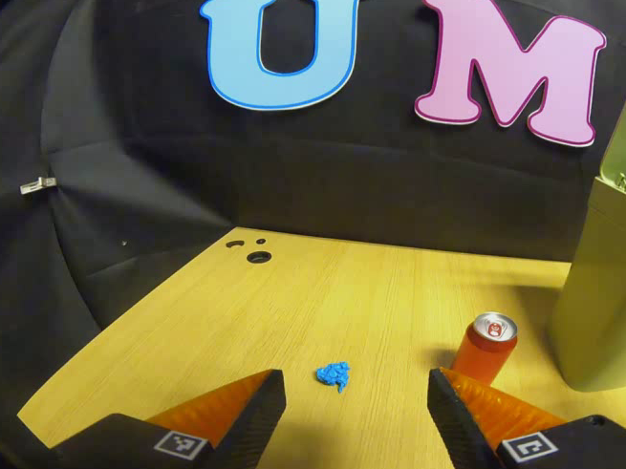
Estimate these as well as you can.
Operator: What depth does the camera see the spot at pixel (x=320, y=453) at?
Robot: 24.7 centimetres or so.
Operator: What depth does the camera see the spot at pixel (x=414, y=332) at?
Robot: 43.1 centimetres or so.
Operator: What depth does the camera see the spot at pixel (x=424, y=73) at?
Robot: 43.5 centimetres or so.
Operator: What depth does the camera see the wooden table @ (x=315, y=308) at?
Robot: 49.8 centimetres or so.
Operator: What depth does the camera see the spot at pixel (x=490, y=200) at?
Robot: 53.3 centimetres or so.
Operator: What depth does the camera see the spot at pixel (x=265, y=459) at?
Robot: 23.8 centimetres or so.
